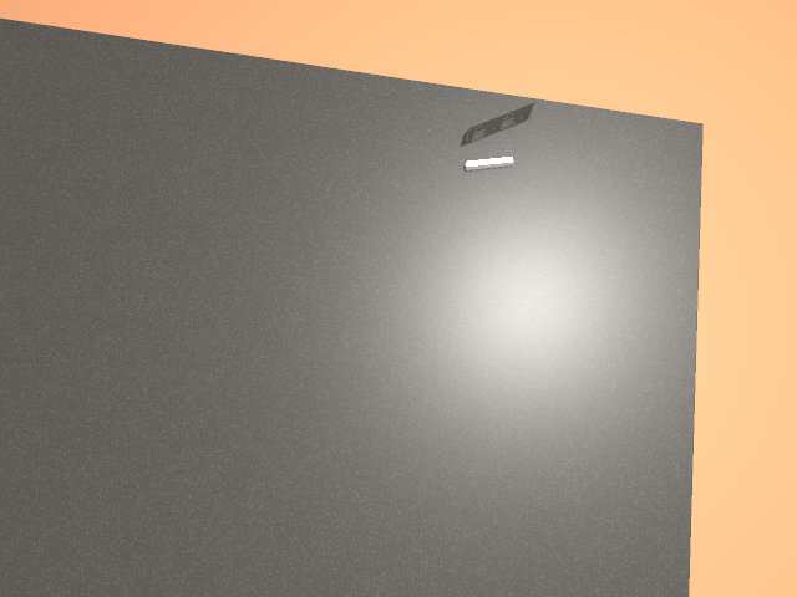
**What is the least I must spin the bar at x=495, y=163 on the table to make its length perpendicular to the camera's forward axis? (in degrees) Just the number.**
7

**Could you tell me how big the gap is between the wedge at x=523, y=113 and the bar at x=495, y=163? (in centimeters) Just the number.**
4.7

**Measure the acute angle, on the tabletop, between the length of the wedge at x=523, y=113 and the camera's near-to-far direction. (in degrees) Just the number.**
67

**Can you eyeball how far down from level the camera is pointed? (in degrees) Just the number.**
72

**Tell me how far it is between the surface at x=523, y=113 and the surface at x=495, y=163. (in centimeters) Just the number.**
11.6

